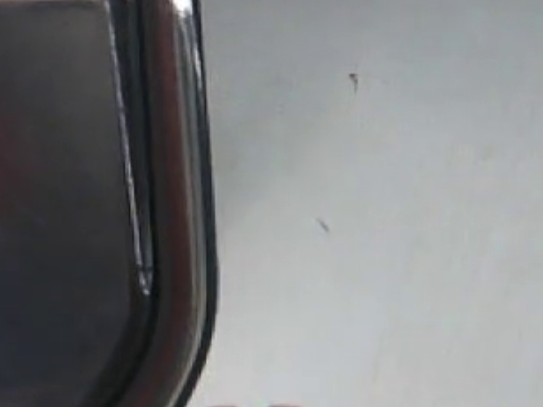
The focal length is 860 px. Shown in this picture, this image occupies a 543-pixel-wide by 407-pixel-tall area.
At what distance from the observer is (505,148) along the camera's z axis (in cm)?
22.9

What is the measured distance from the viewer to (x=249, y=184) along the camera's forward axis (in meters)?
0.224

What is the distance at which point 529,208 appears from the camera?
22.7 cm

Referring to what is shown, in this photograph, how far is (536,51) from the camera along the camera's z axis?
0.763ft

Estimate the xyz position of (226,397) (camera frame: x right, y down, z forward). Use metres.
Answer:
(-0.011, 0.049, 0.216)

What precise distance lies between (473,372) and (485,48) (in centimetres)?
8.4

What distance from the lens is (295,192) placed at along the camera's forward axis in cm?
22.4

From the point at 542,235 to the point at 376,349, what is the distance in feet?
0.171

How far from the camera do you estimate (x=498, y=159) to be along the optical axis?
22.8 centimetres

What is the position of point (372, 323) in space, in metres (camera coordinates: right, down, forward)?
(0.026, 0.031, 0.221)

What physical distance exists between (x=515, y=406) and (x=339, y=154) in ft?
0.255

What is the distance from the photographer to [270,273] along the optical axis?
0.221 metres

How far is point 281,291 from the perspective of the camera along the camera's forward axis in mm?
220

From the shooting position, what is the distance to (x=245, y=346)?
0.218m

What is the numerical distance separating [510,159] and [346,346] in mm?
65

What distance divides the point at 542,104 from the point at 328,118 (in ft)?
0.182

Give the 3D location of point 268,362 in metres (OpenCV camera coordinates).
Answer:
(-0.001, 0.040, 0.218)

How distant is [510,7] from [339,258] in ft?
0.262
